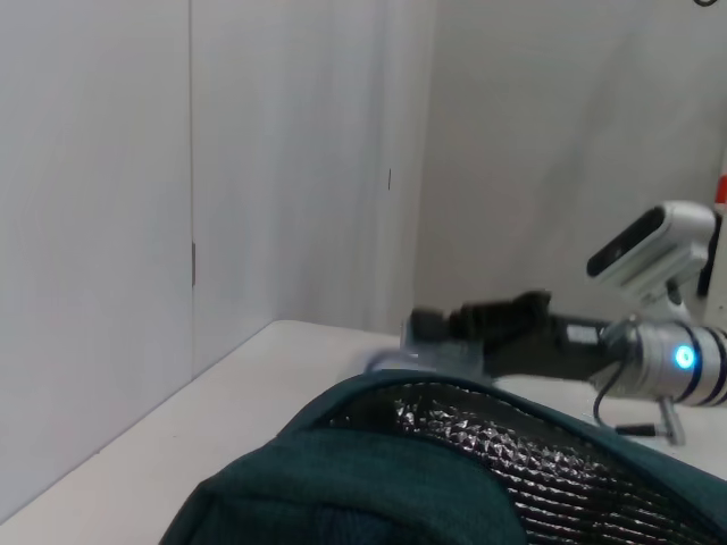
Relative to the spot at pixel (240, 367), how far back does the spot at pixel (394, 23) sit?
505 millimetres
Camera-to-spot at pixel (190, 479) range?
562 millimetres
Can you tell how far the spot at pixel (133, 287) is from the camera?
591 millimetres
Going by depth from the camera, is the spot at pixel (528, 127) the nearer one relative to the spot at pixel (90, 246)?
no
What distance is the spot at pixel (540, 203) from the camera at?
1765 millimetres
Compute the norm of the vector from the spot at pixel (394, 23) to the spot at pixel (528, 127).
573 millimetres
